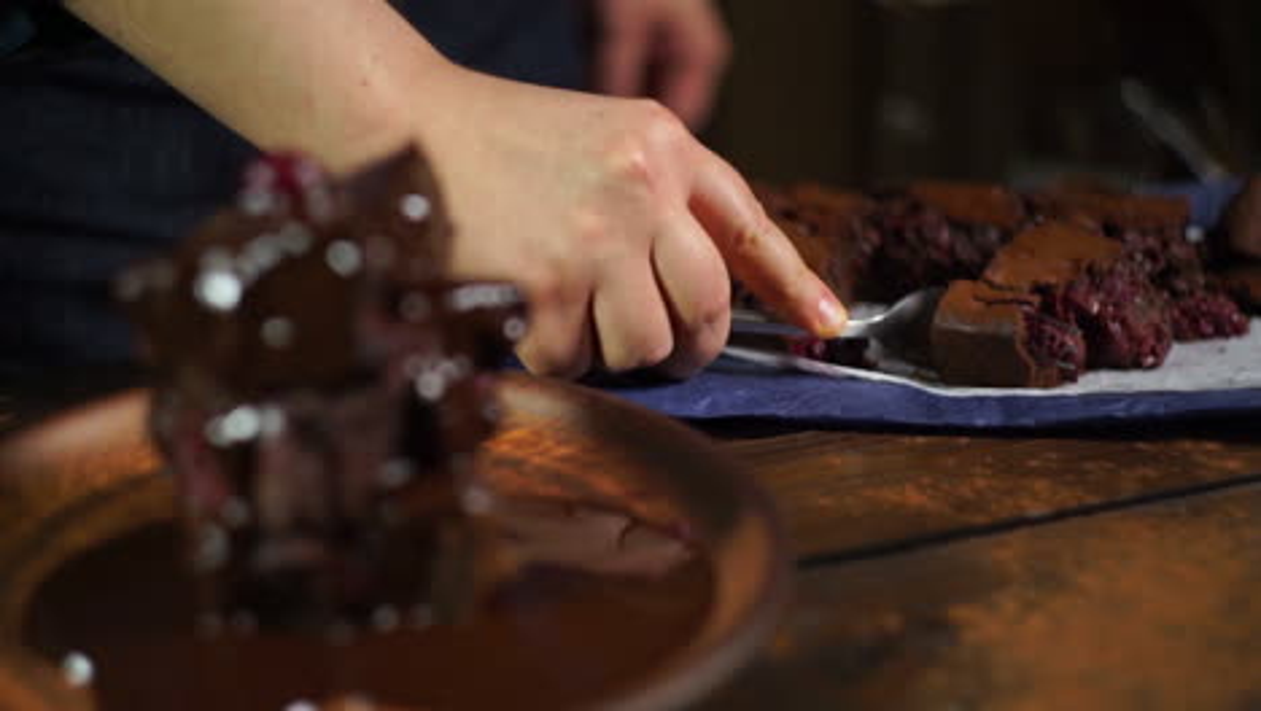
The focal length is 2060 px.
[request] For my lab report, what is the width of the chocolate cake slice located at column 324, row 397? Round it.
[reply] 8 cm
[request] For this image, determine the depth of the chocolate cake slice located at column 324, row 397. Round it.
[reply] 46 cm
